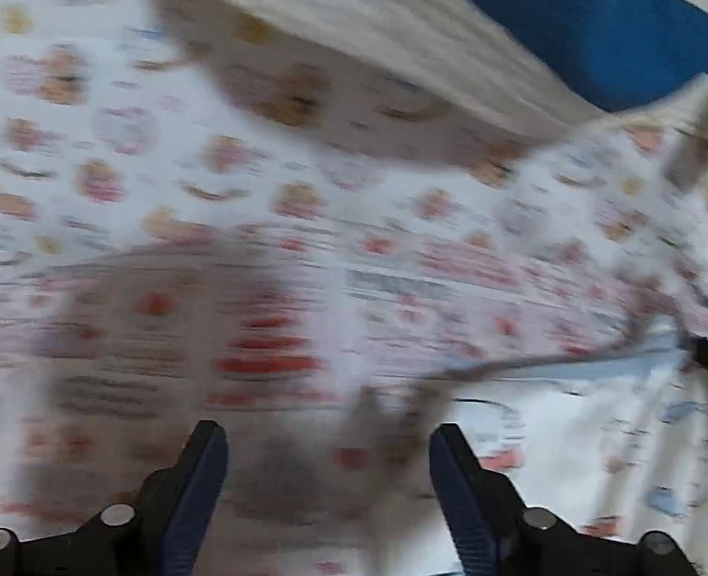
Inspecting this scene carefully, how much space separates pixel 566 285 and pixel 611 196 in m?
0.075

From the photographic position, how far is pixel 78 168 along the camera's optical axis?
0.214 m

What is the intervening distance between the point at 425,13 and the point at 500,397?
152 millimetres

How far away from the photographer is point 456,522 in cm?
9.0

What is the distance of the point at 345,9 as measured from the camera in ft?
0.375

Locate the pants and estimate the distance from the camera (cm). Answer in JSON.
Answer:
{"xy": [575, 483], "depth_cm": 16.7}

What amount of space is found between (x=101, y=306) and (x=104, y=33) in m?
0.133

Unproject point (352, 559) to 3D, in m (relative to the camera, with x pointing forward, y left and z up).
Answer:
(0.123, -0.001, -0.087)

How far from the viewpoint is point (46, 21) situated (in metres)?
0.146

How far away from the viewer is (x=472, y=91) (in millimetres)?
135

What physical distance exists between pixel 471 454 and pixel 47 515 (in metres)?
0.131

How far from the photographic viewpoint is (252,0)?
117 millimetres

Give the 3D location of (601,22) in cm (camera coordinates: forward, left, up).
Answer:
(10.6, -8.1, 8.6)

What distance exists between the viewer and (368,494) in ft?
0.458

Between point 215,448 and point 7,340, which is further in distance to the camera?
point 7,340

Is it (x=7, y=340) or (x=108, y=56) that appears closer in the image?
(x=7, y=340)

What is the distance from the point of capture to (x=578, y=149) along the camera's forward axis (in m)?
0.240

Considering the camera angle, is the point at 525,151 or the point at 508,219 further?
the point at 508,219

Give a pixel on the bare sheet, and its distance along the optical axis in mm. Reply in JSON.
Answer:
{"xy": [76, 162], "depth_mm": 211}
